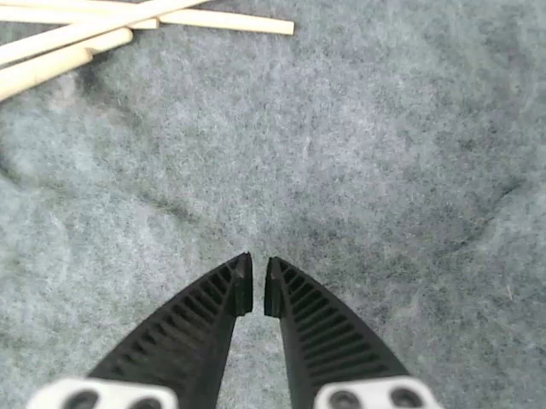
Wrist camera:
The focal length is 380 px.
depth to the spot at (268, 66) (millimeters)	152
distance camera to the spot at (142, 191) (millimeters)	151
range to the spot at (283, 173) (millimeters)	150
straight-line distance the spot at (142, 191) to the spot at (219, 226) (millimeters)	33
the spot at (229, 223) range from camera (millimeters)	149
3D dist the spot at (268, 66) to the spot at (72, 64) (millimeters)	77
the spot at (283, 173) to the spot at (229, 223) straight line (millimeters)	29
